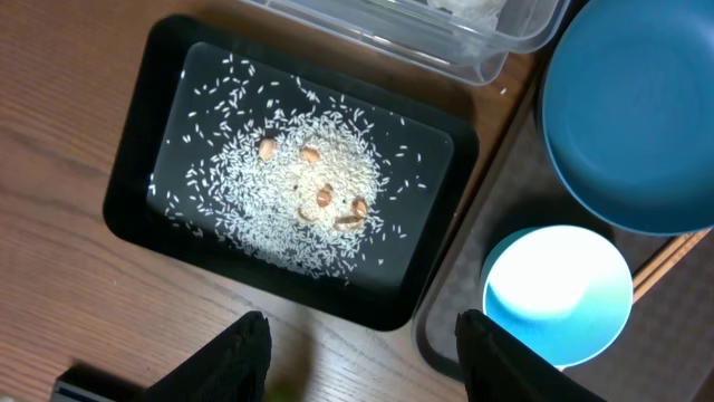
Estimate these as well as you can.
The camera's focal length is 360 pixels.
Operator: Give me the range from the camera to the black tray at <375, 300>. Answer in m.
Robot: 0.338 meters
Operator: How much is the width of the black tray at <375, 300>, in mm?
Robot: 190 millimeters
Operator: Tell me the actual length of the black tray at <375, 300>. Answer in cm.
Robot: 27.1 centimeters
